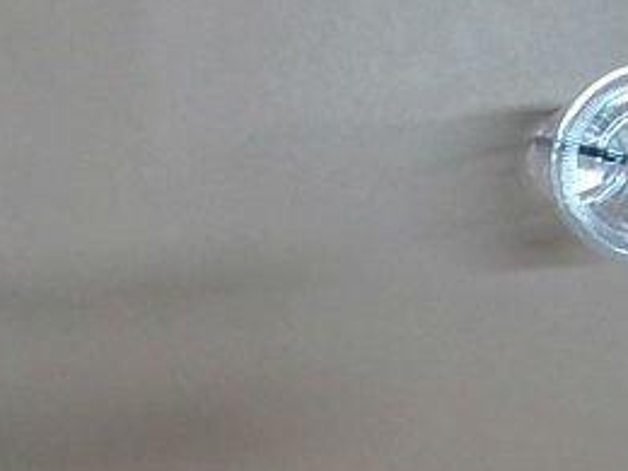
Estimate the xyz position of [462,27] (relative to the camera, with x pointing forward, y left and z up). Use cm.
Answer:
(58.9, -9.2, 12.8)

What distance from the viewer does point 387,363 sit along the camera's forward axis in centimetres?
61.2

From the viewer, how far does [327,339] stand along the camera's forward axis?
2.004 feet

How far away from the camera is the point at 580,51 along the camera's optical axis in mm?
590

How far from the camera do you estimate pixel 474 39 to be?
590 millimetres

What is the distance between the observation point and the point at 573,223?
46.8 centimetres

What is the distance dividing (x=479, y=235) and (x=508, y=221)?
0.020m

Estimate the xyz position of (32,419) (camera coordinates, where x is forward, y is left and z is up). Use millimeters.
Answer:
(620, 189, -124)

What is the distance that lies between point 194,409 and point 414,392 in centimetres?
14.6

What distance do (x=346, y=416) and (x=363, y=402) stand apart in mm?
15

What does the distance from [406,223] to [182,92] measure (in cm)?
16.4

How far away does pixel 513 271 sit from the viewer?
604 mm

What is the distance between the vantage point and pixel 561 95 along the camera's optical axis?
593mm

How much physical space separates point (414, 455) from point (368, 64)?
257 mm

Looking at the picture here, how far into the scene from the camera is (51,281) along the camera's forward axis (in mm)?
610

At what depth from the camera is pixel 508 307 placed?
60.7 centimetres

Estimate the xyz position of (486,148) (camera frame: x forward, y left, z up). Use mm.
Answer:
(597, -109, 54)

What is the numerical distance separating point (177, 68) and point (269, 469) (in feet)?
0.882
